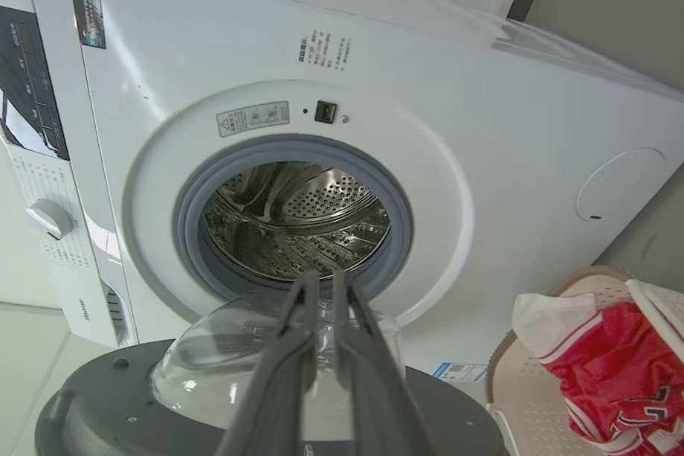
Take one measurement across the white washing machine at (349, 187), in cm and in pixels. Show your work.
Physical span: about 82.6 cm
Opposite edges: (21, 187), (659, 187)
Span in pixels = 659 - 21 = 638 px
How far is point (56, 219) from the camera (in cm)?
47.6
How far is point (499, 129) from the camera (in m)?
0.40
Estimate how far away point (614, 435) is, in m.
0.43
